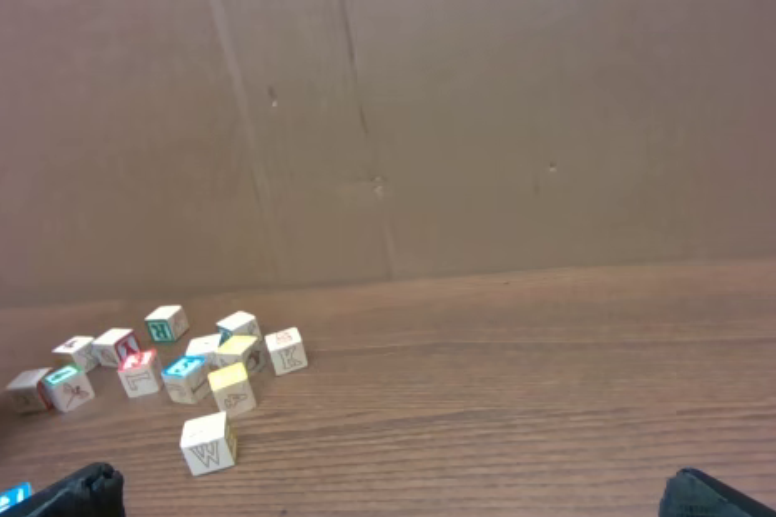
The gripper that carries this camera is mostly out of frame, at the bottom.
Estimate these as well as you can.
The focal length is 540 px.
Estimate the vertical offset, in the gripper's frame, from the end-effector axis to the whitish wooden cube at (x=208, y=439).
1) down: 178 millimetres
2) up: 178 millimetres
1
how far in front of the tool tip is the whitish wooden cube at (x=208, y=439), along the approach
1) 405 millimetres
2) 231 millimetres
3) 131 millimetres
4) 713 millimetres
2
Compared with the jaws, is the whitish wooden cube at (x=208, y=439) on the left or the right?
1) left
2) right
1
